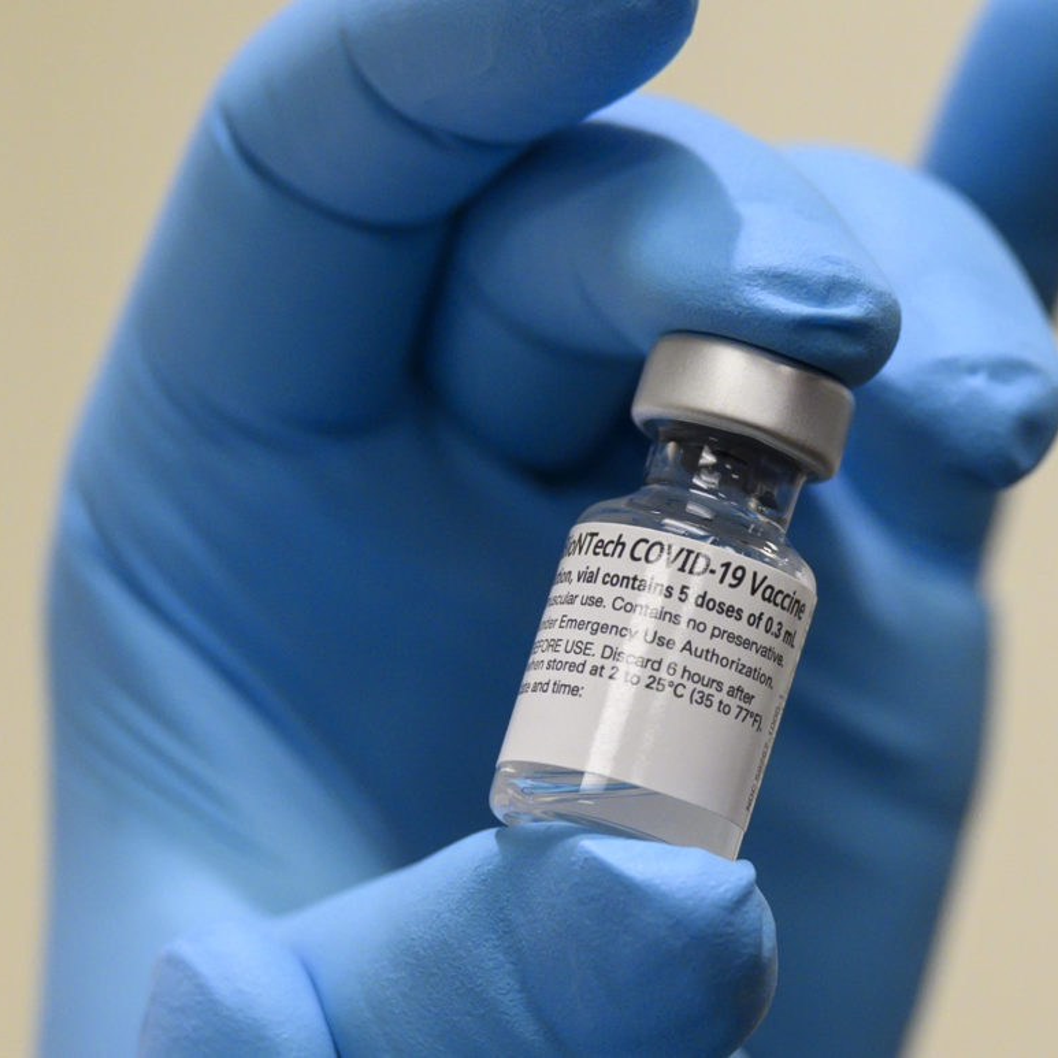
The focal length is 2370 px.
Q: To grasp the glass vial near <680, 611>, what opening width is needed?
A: about 0.016m
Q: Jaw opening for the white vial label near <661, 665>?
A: about 0.017m
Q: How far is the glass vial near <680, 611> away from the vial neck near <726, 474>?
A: about 0.013m
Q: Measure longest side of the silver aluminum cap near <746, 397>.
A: about 0.013m
